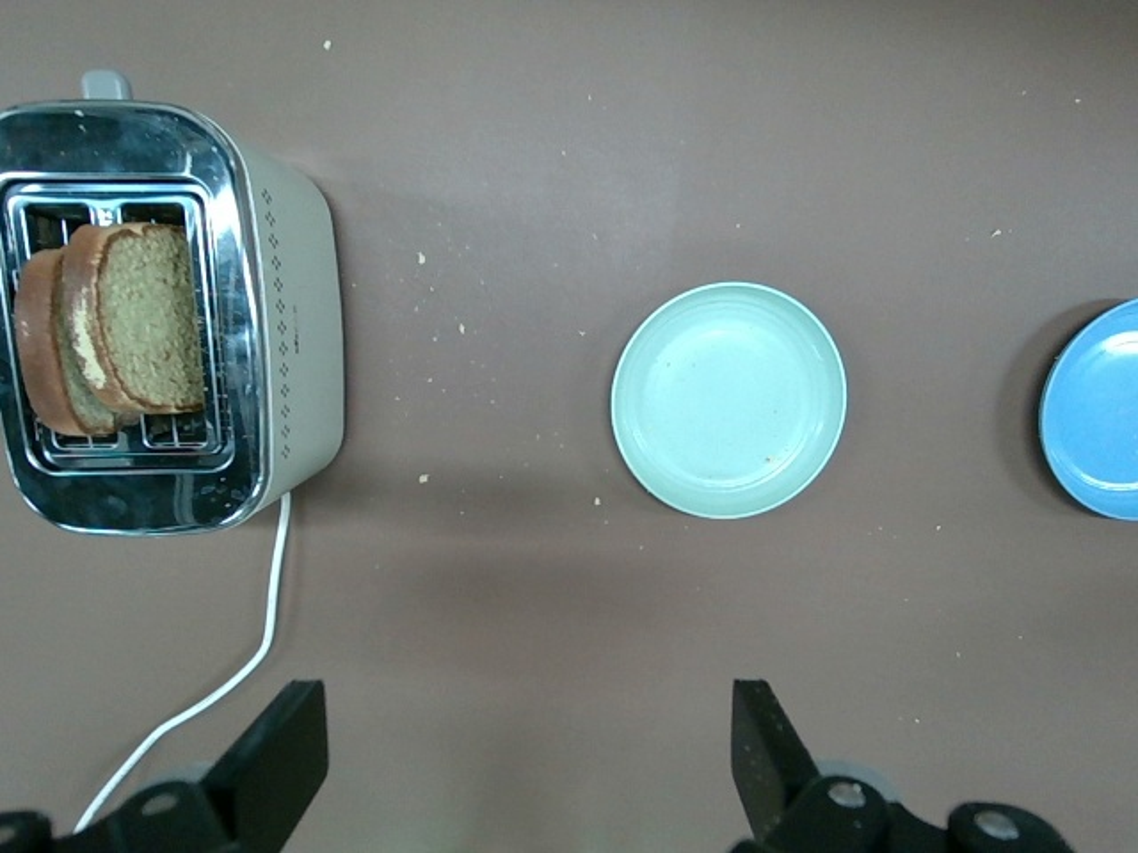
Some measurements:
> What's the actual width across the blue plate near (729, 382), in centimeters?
19.7 cm
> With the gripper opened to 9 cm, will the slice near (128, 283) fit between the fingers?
Yes
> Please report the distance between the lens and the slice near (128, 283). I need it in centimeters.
36.4 cm
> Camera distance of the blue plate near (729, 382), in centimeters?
58.3 cm
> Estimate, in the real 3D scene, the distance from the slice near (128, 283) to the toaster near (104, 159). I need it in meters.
0.072 m
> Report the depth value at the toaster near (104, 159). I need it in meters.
0.371 m
